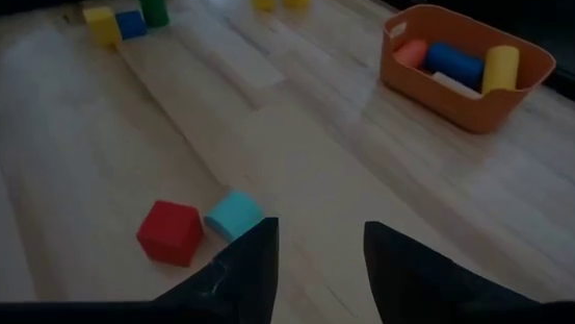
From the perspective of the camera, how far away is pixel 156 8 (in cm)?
43.3

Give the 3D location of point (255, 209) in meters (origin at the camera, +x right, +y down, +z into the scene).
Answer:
(-0.023, 0.035, 0.247)

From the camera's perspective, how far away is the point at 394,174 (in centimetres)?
29.5

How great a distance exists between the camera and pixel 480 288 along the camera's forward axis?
0.061 metres

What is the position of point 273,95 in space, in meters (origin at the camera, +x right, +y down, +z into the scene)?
(-0.014, -0.070, 0.363)

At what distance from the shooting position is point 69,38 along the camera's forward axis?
42.3 cm

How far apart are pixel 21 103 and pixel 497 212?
1.478 feet

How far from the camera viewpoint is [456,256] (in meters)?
0.243

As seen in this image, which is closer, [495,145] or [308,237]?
[308,237]

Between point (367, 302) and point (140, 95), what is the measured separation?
293 mm

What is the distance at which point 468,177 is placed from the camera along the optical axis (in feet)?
0.969

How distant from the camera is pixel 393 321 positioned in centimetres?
8.1

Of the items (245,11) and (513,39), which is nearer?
(513,39)

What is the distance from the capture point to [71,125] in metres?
0.319

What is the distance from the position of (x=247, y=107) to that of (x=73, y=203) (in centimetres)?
17.5

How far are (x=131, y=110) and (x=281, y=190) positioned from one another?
0.176 metres

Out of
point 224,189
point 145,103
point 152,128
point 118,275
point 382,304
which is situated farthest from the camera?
point 145,103

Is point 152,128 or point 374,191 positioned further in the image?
point 152,128

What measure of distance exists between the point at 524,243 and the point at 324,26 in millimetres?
358

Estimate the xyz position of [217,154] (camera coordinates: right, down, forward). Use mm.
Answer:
(-62, -6, 301)

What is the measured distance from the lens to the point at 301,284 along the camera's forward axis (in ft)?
0.737

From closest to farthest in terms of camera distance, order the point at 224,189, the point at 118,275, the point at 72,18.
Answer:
the point at 118,275 < the point at 224,189 < the point at 72,18

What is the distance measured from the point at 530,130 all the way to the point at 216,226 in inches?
12.94
